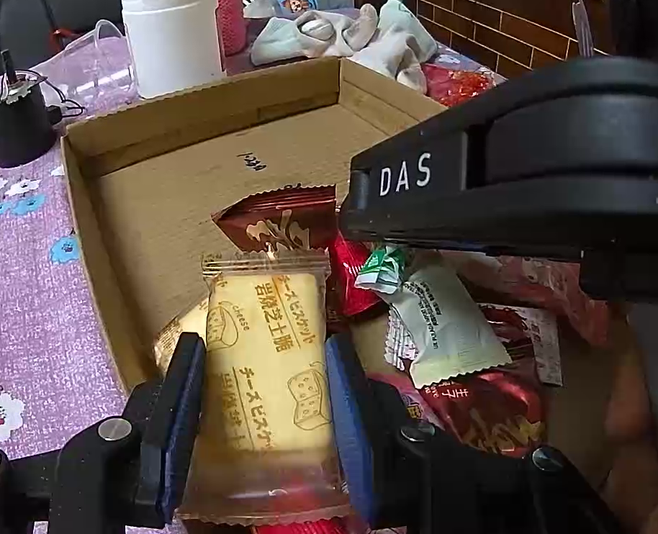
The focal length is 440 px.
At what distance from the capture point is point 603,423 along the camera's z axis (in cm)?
14.4

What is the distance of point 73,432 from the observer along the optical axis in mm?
136

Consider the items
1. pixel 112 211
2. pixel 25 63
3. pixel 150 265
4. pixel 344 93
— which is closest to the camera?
pixel 150 265

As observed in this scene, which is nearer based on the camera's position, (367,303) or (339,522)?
(339,522)

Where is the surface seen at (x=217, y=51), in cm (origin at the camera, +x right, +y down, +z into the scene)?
(-9.2, -18.4, 33.7)

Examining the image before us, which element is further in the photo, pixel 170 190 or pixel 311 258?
pixel 170 190

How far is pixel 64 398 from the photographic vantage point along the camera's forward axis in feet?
0.478

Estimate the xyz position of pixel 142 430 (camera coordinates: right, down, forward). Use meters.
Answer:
(-0.035, 0.033, 0.077)

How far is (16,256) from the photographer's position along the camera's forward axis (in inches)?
7.77

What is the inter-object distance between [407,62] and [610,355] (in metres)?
0.282

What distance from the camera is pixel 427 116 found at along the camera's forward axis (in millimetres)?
258

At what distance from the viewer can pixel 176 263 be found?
0.199 meters

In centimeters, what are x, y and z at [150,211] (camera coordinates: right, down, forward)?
(-9.7, -3.0, 22.5)

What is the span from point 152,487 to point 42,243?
194 millimetres

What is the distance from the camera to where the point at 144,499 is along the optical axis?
64mm

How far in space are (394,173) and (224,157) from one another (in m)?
0.206

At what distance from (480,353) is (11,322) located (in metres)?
0.200

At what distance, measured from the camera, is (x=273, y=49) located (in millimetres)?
379

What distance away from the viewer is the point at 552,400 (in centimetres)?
15.2

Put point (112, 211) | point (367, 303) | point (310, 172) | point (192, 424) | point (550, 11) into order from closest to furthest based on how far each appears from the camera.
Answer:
point (192, 424), point (367, 303), point (112, 211), point (310, 172), point (550, 11)

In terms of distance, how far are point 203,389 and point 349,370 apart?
3.8 centimetres

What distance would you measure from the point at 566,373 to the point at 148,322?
0.176 meters

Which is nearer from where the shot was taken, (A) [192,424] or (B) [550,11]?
(A) [192,424]
